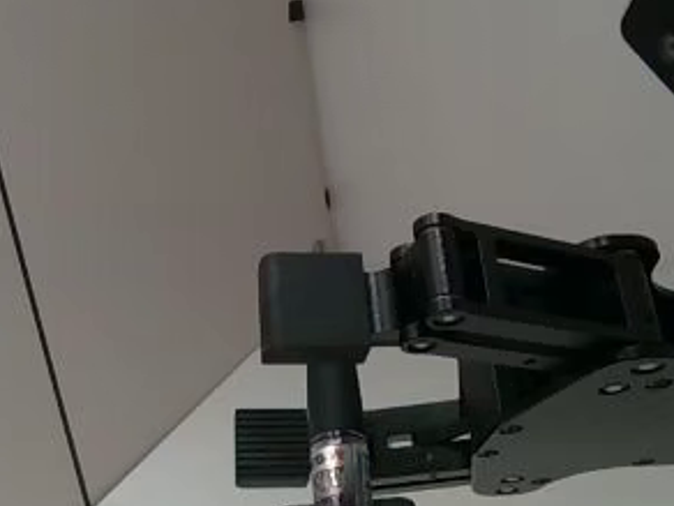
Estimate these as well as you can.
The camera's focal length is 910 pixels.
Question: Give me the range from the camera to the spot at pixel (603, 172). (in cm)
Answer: 78.4 centimeters

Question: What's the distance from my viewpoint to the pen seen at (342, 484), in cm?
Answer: 17.1 centimeters

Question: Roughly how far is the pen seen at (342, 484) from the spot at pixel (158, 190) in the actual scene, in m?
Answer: 0.492 meters

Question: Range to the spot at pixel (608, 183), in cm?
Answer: 78.6 centimeters

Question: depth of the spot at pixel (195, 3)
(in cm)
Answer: 67.7 centimeters

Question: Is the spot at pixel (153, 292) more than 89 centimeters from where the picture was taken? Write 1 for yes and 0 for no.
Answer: 0

